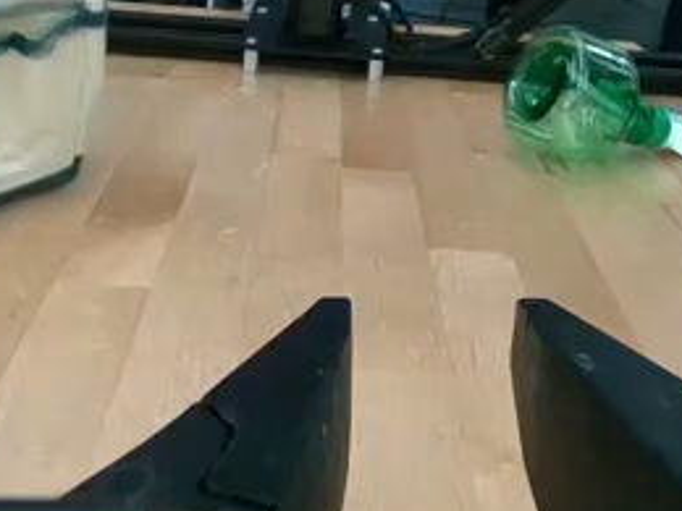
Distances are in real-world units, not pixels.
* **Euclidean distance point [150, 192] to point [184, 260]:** 8.4 centimeters
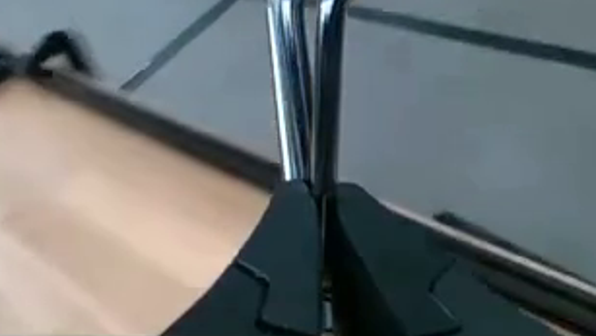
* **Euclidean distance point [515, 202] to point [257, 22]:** 113.9 centimeters
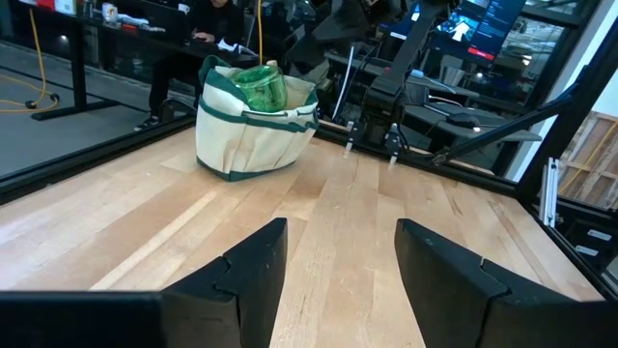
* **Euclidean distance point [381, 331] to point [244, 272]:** 26.7 centimeters
